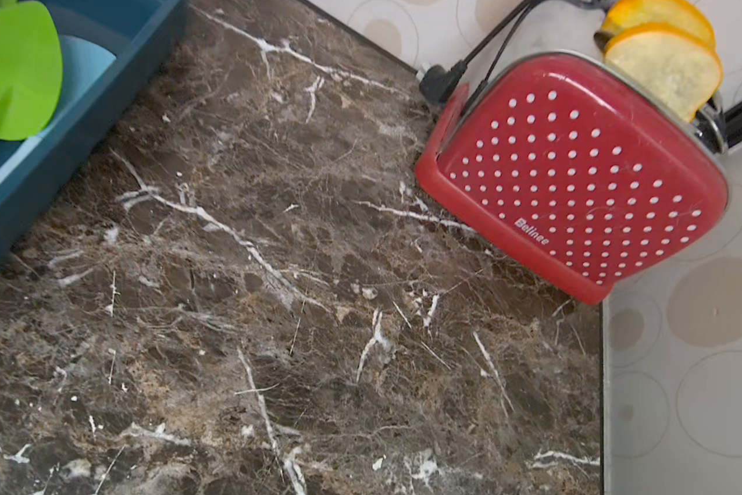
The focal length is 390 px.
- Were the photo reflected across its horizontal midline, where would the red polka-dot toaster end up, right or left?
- Right
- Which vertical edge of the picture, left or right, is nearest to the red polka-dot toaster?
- Right
